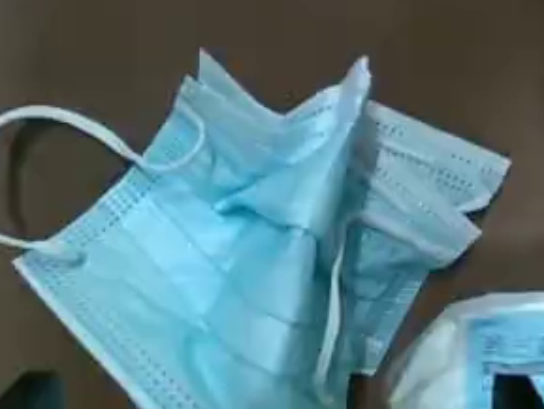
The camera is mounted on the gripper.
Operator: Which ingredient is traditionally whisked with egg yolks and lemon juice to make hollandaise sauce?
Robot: Melted butter.
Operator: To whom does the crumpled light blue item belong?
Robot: The photo cannot show that.
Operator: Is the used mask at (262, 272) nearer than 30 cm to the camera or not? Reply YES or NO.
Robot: YES.
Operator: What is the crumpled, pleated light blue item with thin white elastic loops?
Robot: It is a disposable face mask.
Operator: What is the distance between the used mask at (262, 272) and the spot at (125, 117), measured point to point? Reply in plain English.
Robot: 6.3 cm
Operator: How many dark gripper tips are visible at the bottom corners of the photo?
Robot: Two.
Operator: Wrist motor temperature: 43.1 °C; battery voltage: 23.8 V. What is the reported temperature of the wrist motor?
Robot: The wrist motor temperature is 43.1 °C.
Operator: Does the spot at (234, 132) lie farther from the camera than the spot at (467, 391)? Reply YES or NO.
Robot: NO.
